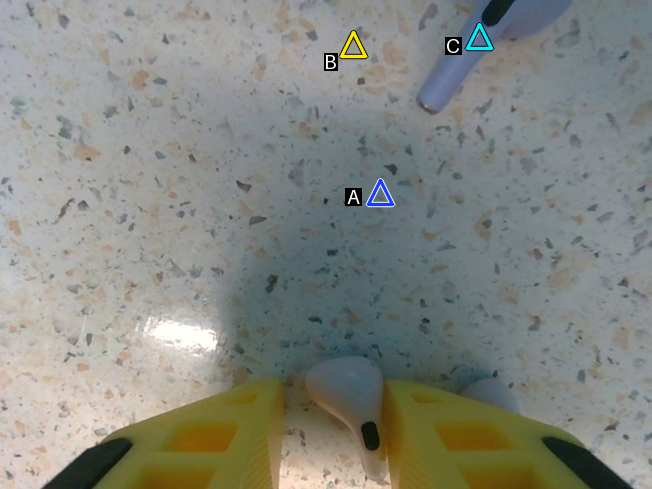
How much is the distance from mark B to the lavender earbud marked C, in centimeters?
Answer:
About 2.3 cm, straight-line.
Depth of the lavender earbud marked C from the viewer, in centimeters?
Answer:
Close to 6.7 cm.
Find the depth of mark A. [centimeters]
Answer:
Roughly 8.3 cm from the viewpoint.
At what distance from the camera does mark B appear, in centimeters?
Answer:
That's 7.7 cm.
